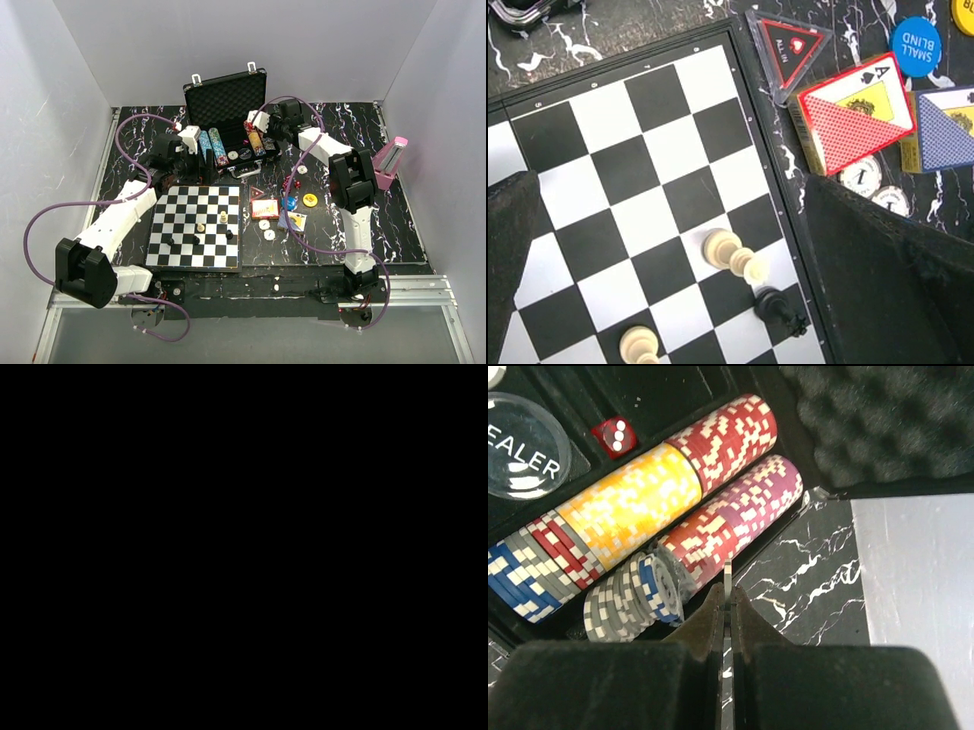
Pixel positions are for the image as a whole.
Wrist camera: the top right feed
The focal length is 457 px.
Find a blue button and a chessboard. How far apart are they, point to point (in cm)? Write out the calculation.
Blue button: at (916, 46), depth ≈ 37.3 cm
Chessboard: at (628, 160), depth ≈ 28.7 cm
Gap in the image plane ≈ 24.4 cm
Depth gap = 37.3 − 28.7 = 8.6 cm
Distance = √(gap in the image plane² + depth gap²) = √(24.4² + 8.6²) = 25.9 cm
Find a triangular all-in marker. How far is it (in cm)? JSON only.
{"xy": [790, 46], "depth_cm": 33.4}
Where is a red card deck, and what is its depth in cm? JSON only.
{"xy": [855, 111], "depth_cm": 33.8}
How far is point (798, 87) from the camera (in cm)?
34.3
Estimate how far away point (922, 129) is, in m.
0.357
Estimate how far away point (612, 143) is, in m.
0.284
